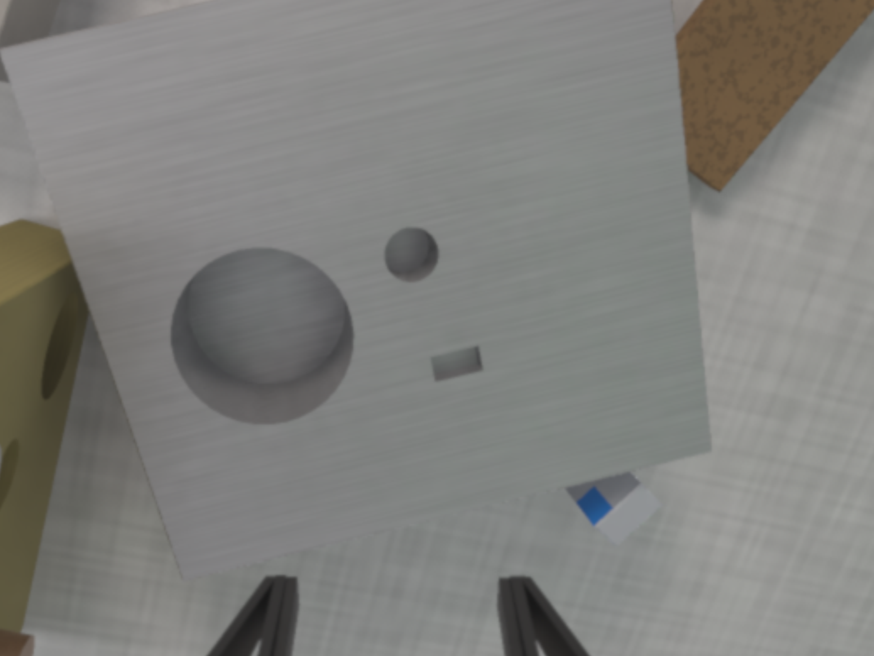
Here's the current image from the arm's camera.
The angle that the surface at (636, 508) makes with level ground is 0°.
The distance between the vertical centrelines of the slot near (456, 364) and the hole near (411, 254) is 3 centimetres.
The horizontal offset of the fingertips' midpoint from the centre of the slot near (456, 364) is 3 centimetres.
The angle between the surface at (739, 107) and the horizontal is 8°.
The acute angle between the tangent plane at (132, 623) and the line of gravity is 90°.
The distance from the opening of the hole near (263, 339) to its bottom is 4 centimetres.
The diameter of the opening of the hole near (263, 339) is 5 centimetres.
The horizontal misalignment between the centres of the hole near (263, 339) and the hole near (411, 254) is 5 centimetres.
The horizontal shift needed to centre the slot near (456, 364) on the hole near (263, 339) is 6 centimetres.
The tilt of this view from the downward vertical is 16°.
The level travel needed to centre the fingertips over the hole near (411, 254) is 4 centimetres.
